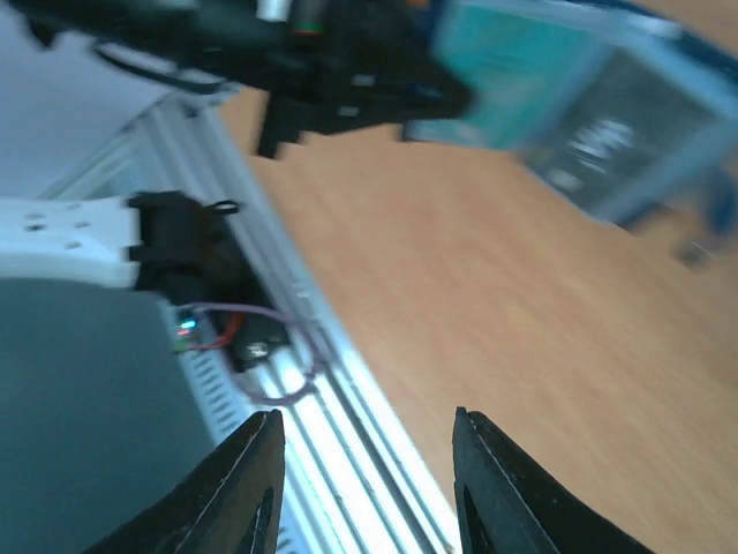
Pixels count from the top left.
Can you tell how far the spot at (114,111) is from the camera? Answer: Around 614 mm
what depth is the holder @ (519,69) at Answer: Around 208 mm
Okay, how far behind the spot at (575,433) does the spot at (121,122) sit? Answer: Around 263 mm
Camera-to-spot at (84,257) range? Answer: Around 343 mm
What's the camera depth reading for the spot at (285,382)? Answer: Around 457 mm
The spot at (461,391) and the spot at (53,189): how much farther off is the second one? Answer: Around 239 mm
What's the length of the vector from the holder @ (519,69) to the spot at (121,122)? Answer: Around 604 mm
